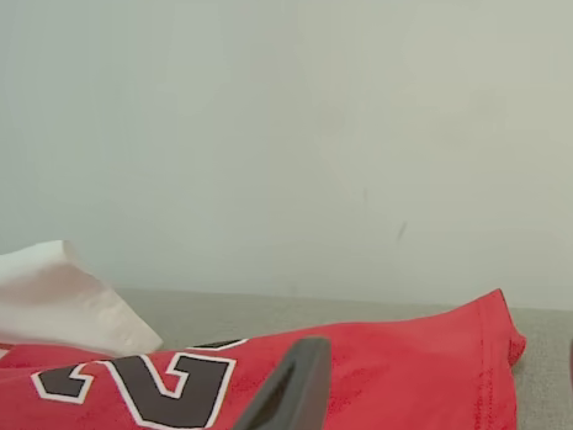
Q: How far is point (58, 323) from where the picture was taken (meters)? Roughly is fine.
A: 0.37 m
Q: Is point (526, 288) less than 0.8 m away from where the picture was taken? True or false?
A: True
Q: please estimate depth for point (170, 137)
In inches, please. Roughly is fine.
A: 26 in
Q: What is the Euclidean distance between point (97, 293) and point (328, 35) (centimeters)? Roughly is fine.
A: 31 cm
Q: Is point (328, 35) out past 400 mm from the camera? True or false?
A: True
